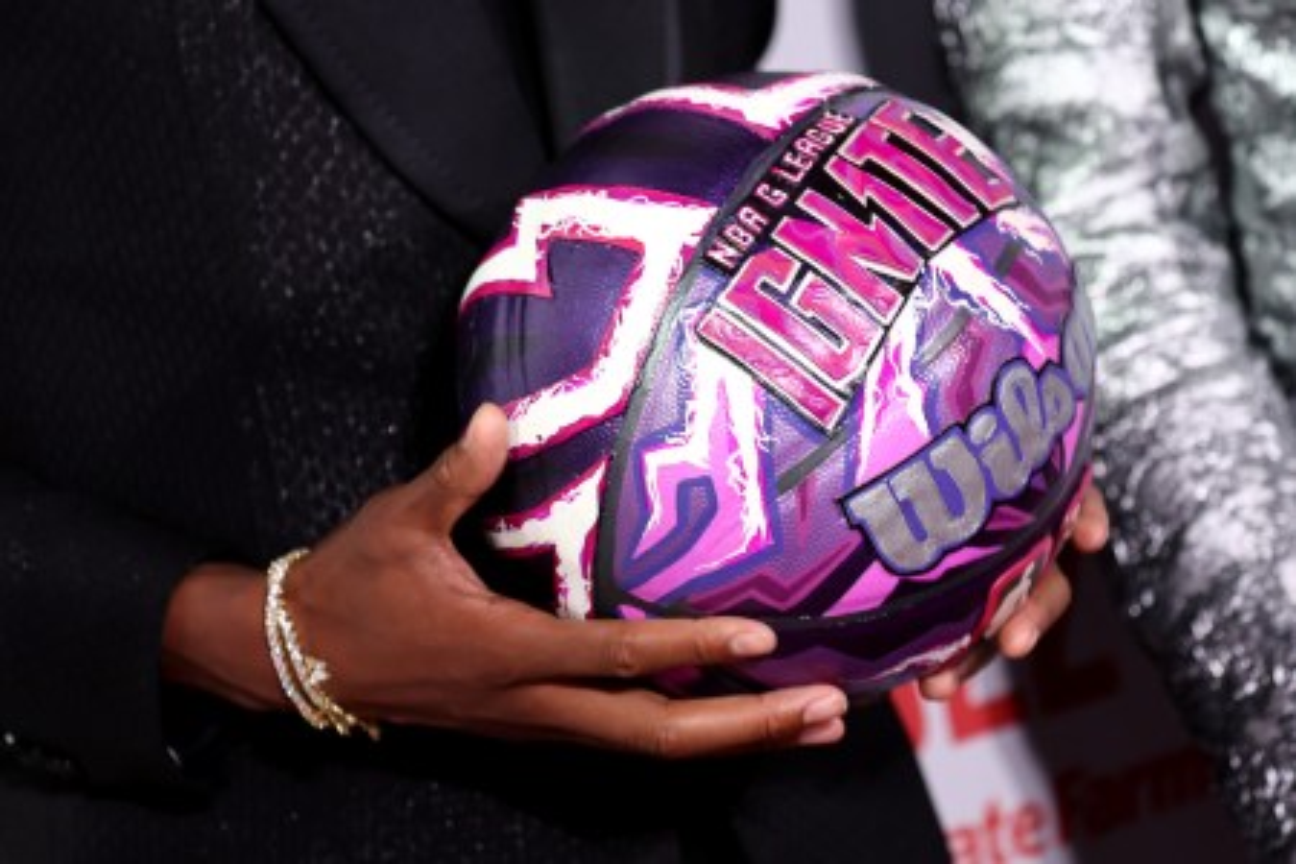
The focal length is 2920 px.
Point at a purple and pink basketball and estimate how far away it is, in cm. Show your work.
Position in the image: (784, 378)
Edge pixels: (508, 234), (1067, 522)
Size in pixels = √((1067 − 508)² + (522 − 234)²) = 629 px
True size ≈ 23.1 cm
Depth = focal length × true size ÷ size in pixels = 2920 × 23.1 ÷ 629 = 107.2 cm
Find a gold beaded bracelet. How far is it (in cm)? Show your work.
Position in the image: (298, 660)
Edge pixels: (266, 571), (338, 732)
Size in pixels = √((338 − 266)² + (732 − 571)²) = 176 px
True size ≈ 6.7 cm
Depth = focal length × true size ÷ size in pixels = 2920 × 6.7 ÷ 176 = 111.2 cm
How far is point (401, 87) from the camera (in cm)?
116.2
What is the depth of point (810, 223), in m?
1.075
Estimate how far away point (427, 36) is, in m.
1.170
